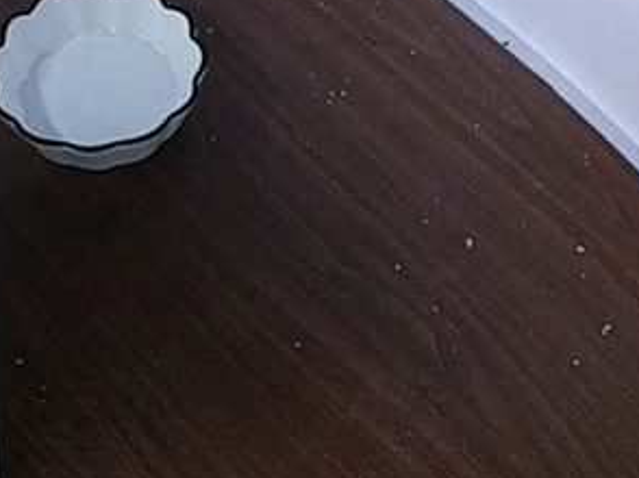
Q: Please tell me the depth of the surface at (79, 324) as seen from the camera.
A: 409 mm
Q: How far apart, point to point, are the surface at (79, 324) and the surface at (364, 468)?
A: 184 mm
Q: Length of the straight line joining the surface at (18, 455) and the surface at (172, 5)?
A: 339 mm
